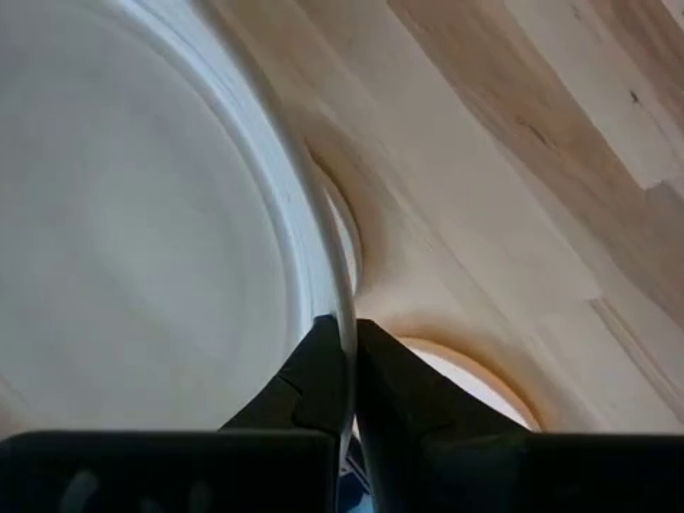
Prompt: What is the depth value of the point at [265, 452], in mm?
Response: 34 mm

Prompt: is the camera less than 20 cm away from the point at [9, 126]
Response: Yes

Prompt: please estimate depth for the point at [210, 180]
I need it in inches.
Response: 4.7 in

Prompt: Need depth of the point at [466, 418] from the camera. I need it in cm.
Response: 6.3 cm

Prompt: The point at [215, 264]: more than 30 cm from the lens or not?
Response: No

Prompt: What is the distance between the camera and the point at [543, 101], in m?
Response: 0.234 m

